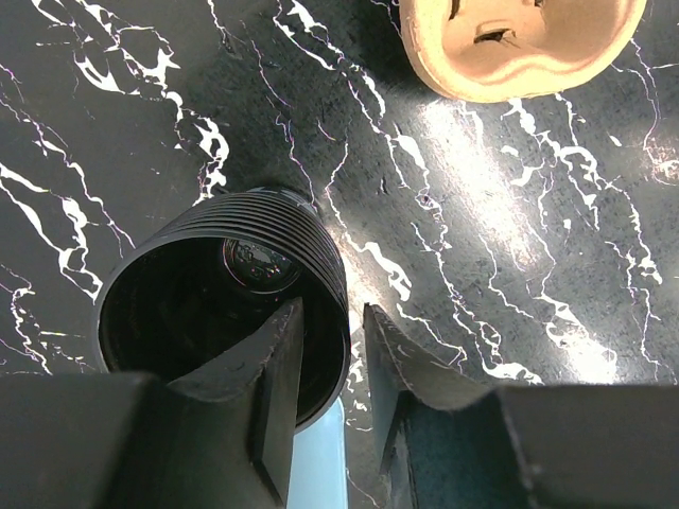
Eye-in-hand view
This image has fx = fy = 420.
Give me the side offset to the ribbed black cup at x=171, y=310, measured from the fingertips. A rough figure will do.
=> 0.08 m to the left
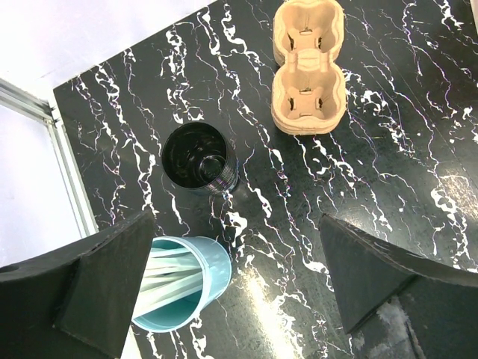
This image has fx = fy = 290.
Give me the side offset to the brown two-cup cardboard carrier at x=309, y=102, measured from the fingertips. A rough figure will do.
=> 0.11 m to the right
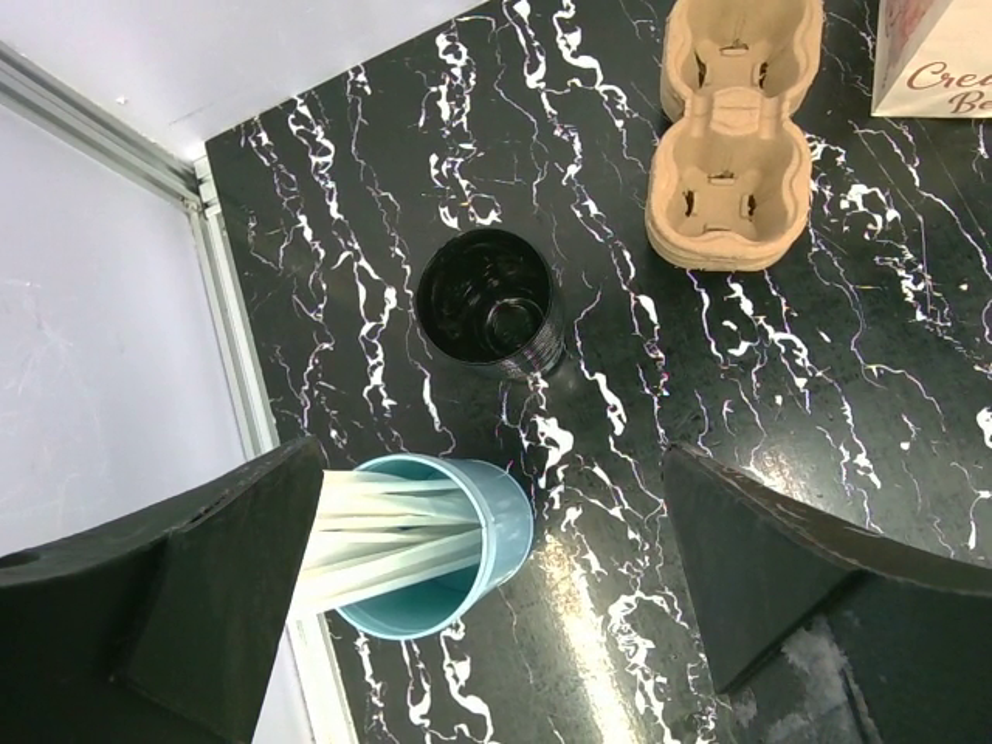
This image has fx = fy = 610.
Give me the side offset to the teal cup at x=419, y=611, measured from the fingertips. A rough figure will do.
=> 0.05 m to the left
